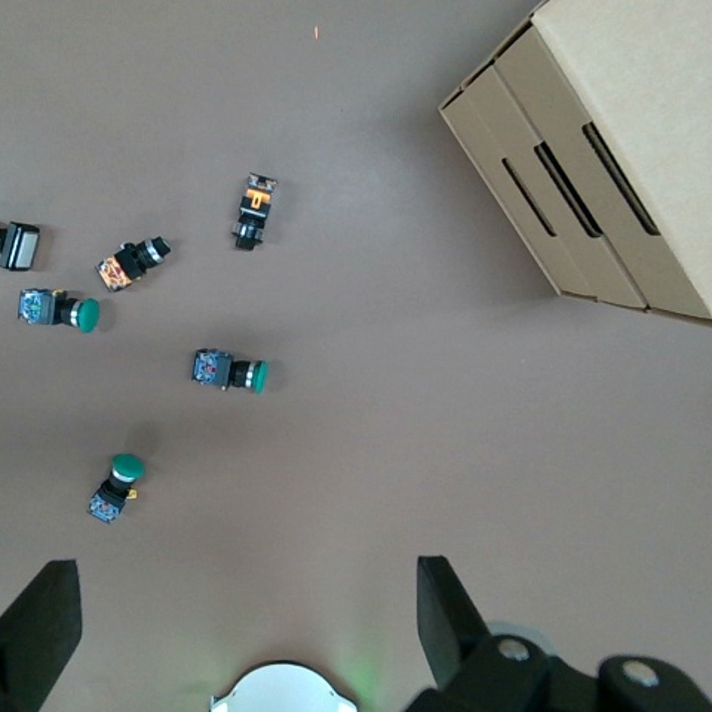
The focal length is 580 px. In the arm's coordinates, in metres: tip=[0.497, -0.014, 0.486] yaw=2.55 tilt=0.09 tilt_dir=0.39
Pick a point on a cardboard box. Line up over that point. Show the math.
Cardboard box: at (604, 122)
Spot straight below the gripper: (293, 329)
Gap right in the picture ≈ 0.205 m
Gap up in the picture ≈ 0.165 m
Picture right, in the arm's axes = (cos(yaw), sin(yaw)) = (cos(2.55), sin(2.55)) = (-0.830, 0.558)
Picture up, in the arm's axes = (-sin(yaw), cos(yaw)) = (-0.558, -0.830)
Move = gap right × picture right + gap up × picture up = 0.205 × (-0.830, 0.558) + 0.165 × (-0.558, -0.830) = (-0.262, -0.023) m
Goal = tip + move = (0.497, -0.014) + (-0.262, -0.023) = (0.235, -0.037) m
Length of the move = √((-0.262)² + (-0.023)²) = 0.263 m
Lined up before moving (within 0.02 m)? 0.263 ≥ 0.02, so no
